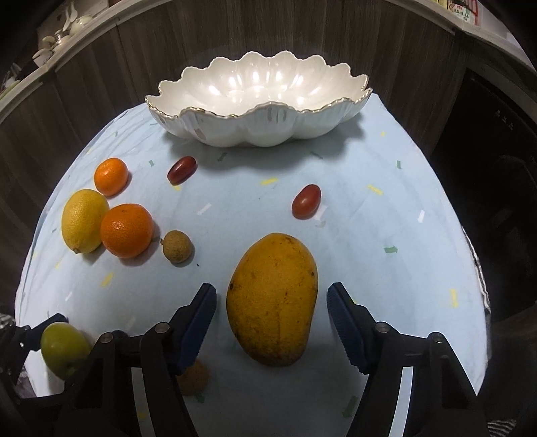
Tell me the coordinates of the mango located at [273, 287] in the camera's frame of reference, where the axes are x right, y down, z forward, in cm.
(0.1, 2.7, 9.8)

